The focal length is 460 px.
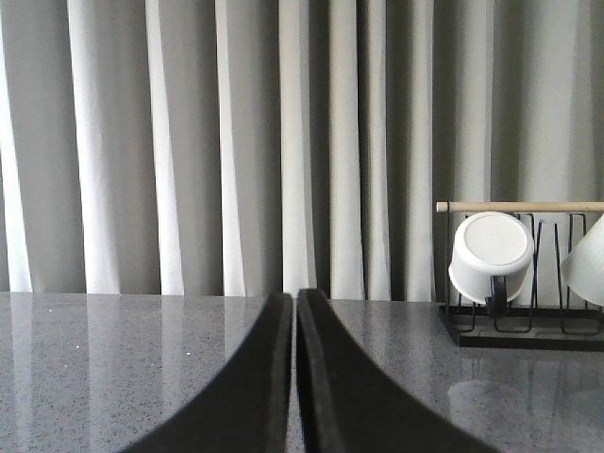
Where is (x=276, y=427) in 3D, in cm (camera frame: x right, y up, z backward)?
(-0.4, -3.2, -6.7)

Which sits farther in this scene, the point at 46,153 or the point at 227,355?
the point at 46,153

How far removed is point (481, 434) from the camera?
1.291ft

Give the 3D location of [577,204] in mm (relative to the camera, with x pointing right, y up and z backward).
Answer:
(365, 2, -620)

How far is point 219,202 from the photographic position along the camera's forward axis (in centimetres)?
85.3

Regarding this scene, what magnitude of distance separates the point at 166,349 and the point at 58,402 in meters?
0.145

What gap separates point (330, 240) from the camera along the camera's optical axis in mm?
810

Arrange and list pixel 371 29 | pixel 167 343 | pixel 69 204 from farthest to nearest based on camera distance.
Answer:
pixel 69 204, pixel 371 29, pixel 167 343

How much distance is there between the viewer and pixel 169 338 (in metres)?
0.621

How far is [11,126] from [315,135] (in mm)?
537

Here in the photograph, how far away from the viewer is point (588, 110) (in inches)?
29.09

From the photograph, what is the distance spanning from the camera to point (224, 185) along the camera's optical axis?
80.9cm

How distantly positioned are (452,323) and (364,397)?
0.633 m

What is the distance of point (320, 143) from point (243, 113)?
144mm

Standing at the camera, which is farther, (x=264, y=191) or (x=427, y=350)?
(x=264, y=191)

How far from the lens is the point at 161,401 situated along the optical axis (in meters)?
0.455

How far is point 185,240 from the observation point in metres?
0.820

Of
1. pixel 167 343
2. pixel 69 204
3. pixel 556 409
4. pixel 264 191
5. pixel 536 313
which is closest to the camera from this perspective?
pixel 556 409

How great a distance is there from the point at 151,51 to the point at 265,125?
229mm

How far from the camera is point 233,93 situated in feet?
2.590

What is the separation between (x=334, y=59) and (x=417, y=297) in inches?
16.71

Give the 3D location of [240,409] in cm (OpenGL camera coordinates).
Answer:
(-0.9, -2.9, -6.7)
